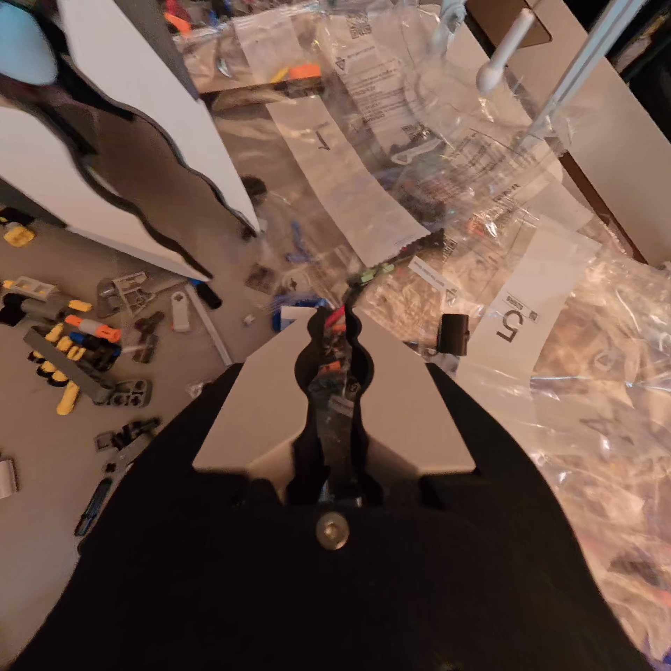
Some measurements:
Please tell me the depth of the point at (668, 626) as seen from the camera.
It's about 153mm away.
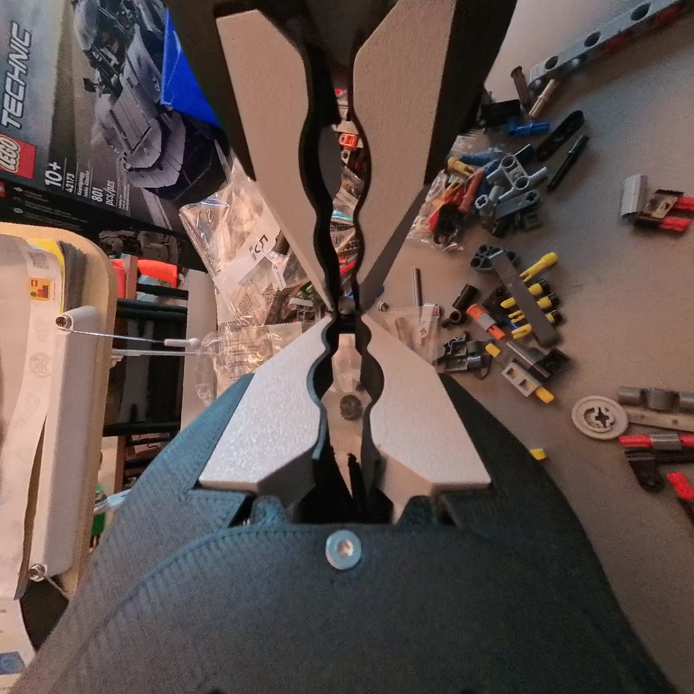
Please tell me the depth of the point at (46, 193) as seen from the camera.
It's about 335mm away.
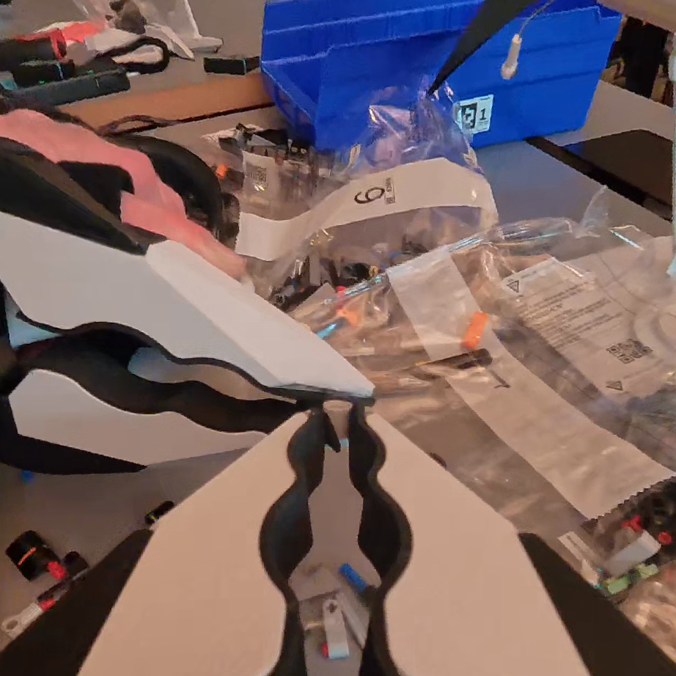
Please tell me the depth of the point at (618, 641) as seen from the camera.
It's about 69mm away.
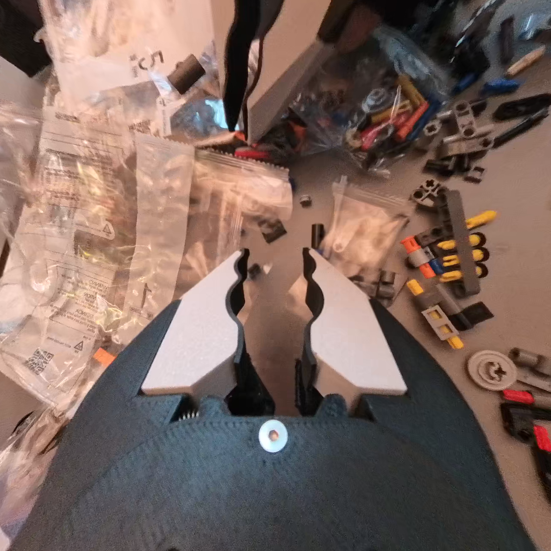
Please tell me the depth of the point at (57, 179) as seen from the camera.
It's about 200mm away.
